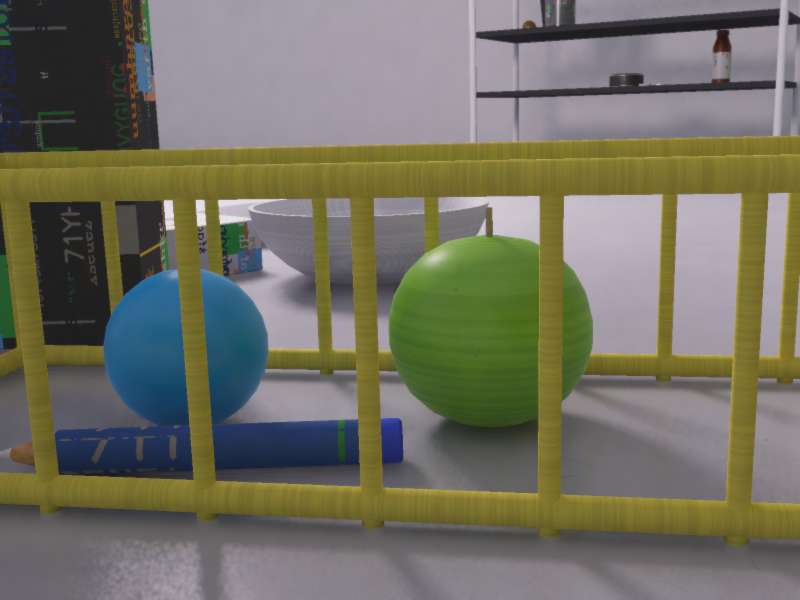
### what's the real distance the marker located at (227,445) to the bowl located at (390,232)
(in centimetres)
Approximately 27.5 cm.

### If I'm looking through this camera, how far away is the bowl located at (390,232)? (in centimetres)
About 53.0 cm from the camera.

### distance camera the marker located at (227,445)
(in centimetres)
About 27.3 cm.

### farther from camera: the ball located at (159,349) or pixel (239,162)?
Pixel (239,162) is further away.

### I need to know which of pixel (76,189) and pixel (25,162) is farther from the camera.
Probably pixel (25,162).

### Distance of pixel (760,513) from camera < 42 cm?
yes

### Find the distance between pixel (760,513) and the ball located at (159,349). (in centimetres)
The distance is about 18.3 cm.

